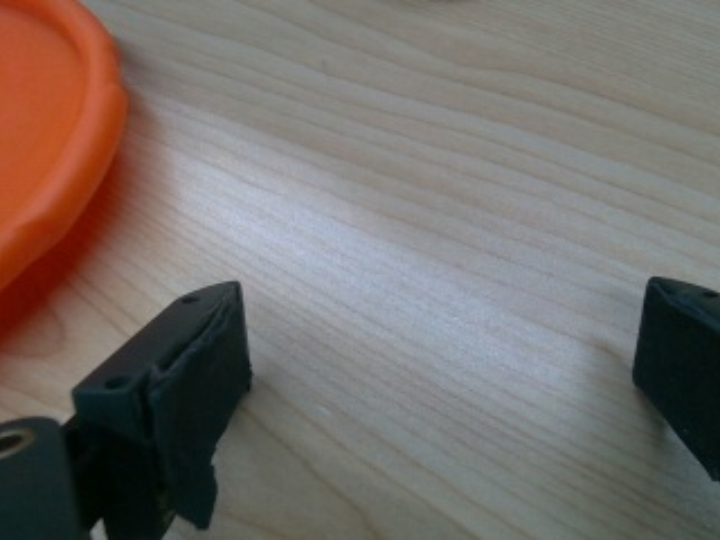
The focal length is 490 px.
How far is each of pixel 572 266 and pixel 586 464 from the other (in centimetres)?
4.4

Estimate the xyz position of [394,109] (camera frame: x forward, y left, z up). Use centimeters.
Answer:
(13.8, -1.0, 4.6)

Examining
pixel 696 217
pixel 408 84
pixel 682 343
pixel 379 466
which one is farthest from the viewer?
pixel 408 84

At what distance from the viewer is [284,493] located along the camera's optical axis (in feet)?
0.31

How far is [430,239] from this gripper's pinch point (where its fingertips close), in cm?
1.7

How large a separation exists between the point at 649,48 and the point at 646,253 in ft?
0.25

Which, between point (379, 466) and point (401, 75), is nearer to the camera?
point (379, 466)

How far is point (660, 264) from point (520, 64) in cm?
7.4

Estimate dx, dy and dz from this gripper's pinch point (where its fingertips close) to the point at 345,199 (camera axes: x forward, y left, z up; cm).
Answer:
(1.4, 2.2, 2.7)

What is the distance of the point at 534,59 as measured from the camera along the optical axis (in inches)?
5.71

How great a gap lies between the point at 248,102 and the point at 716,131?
133 millimetres

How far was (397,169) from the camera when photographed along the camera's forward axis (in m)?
0.13

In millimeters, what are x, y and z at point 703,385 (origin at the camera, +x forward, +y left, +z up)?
(69, -52, -17)

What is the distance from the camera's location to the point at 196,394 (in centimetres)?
7.1

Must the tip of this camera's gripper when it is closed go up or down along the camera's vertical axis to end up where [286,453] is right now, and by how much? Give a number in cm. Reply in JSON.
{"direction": "down", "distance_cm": 2.7}

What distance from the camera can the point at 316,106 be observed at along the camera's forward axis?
141 millimetres

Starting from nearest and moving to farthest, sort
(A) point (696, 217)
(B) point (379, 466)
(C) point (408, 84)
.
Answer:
(B) point (379, 466)
(A) point (696, 217)
(C) point (408, 84)

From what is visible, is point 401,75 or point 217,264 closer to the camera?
point 217,264

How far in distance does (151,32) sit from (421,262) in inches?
4.66

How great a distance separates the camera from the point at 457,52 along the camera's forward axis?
0.486 ft

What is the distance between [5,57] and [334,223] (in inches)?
4.61

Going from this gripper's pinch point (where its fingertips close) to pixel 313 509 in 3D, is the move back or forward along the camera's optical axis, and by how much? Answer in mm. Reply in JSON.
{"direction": "back", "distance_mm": 19}

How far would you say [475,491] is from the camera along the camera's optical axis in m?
0.09

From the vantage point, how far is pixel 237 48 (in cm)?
15.5

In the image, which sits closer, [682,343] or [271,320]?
[682,343]

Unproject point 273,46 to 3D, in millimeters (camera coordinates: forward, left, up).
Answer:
(154, 27, 70)

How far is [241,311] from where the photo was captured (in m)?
0.09
